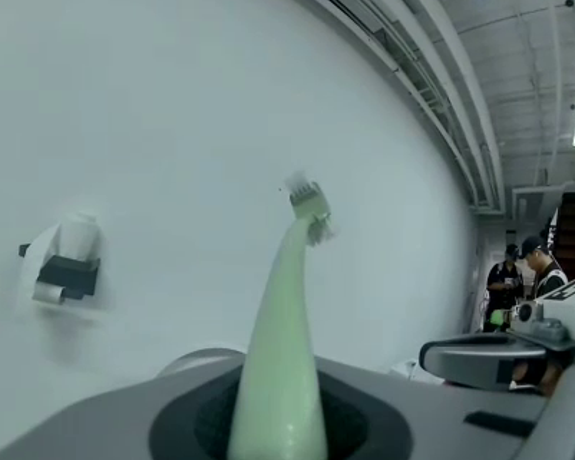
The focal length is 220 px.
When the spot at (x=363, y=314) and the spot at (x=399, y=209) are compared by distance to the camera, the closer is the spot at (x=363, y=314).
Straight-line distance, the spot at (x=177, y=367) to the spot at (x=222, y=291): 9.9 in.
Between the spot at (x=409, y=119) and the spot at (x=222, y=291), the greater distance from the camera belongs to the spot at (x=409, y=119).
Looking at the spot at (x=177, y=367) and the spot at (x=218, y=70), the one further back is the spot at (x=218, y=70).
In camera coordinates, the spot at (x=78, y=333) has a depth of 13.9 in.
